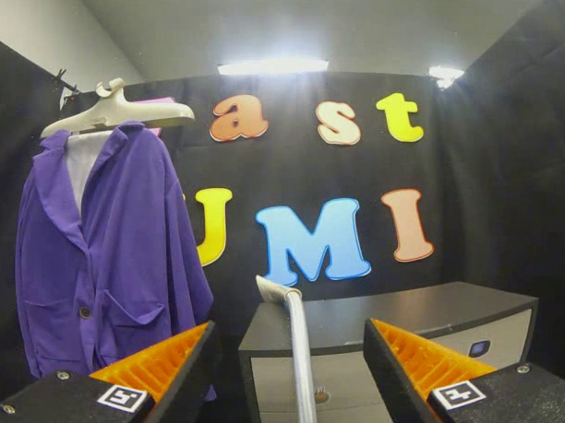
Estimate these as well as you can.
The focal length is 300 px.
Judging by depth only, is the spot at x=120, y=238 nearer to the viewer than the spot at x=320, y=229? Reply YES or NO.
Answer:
YES
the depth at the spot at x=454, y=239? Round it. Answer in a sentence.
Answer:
The depth of the spot at x=454, y=239 is 92cm.
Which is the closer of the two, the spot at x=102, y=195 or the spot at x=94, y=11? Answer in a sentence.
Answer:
Between the spot at x=102, y=195 and the spot at x=94, y=11, the one closer to the camera is the spot at x=102, y=195.
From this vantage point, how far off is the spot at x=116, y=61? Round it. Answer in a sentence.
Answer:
The camera is separated from the spot at x=116, y=61 by 227cm.
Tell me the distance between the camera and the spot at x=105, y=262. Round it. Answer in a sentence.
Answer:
The z-distance from the camera to the spot at x=105, y=262 is 42cm.
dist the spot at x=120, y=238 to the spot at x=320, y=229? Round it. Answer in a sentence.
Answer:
The direct distance between the spot at x=120, y=238 and the spot at x=320, y=229 works out to 64cm.
